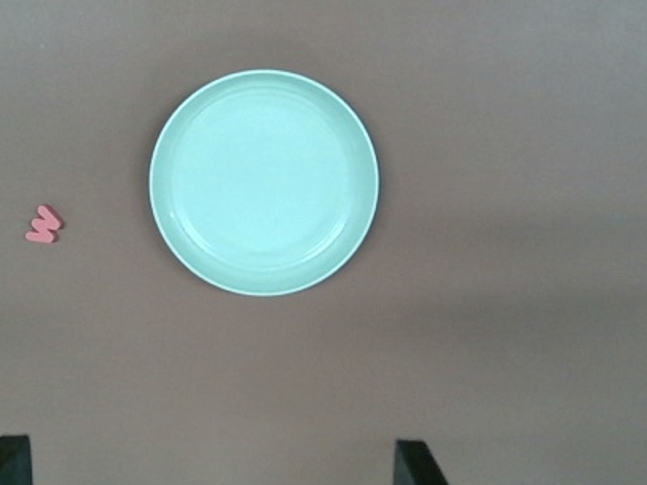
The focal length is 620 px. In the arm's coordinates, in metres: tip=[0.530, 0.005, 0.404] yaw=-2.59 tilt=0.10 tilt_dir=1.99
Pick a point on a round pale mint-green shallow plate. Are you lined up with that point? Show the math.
Round pale mint-green shallow plate: pixel (263, 174)
Spot straight below the gripper: (248, 200)
Gap right in the image ≈ 0.014 m
Gap up in the image ≈ 0.023 m
Image right, in the arm's axes = (cos(yaw), sin(yaw)) = (cos(-2.59), sin(-2.59)) = (-0.852, -0.524)
Image up, in the arm's axes = (-sin(yaw), cos(yaw)) = (0.524, -0.852)
Move = gap right × image right + gap up × image up = 0.014 × (-0.852, -0.524) + 0.023 × (0.524, -0.852) = (0.000, -0.027) m
Target = tip + move = (0.530, 0.005) + (0.000, -0.027) = (0.530, -0.022) m
Length of the move = √(0.000² + (-0.027)²) = 0.027 m
Lined up (within 0.02 m)? 0.027 ≥ 0.02, so no
